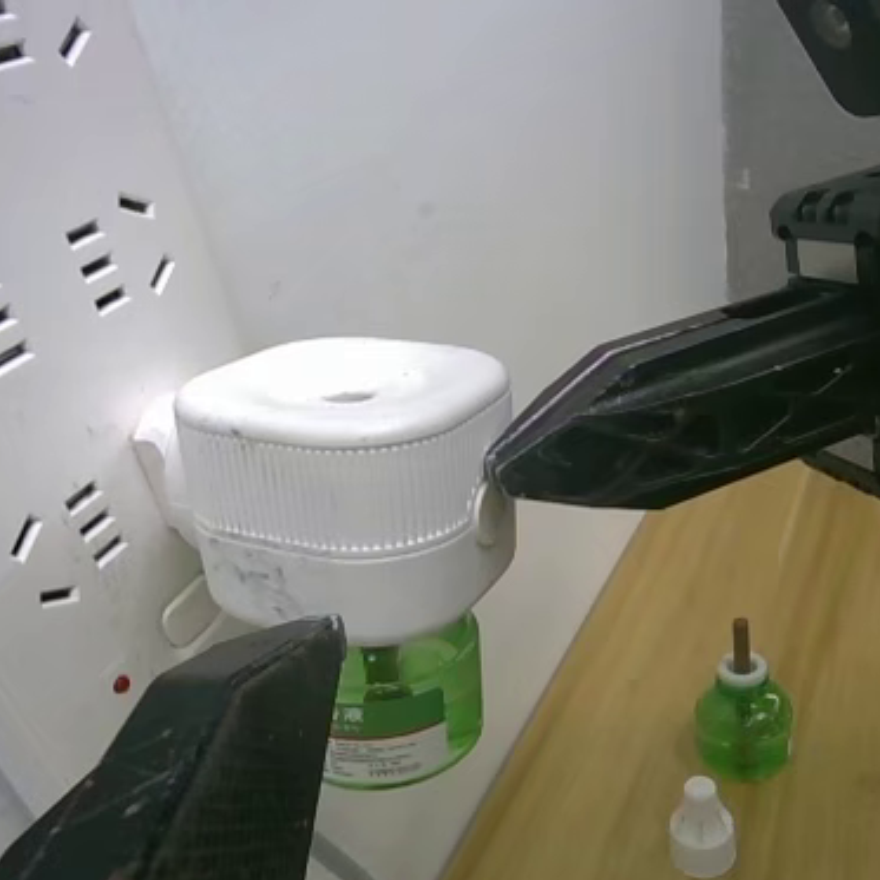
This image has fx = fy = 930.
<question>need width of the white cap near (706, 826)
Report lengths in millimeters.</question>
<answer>That'd be about 26 mm.</answer>
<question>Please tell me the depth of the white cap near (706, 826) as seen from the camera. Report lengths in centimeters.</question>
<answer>The depth is 36.1 cm.</answer>
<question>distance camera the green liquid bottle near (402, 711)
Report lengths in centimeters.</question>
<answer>17.3 cm, roughly.</answer>
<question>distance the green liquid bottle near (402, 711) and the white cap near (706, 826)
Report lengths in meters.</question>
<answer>That's roughly 0.219 m.</answer>
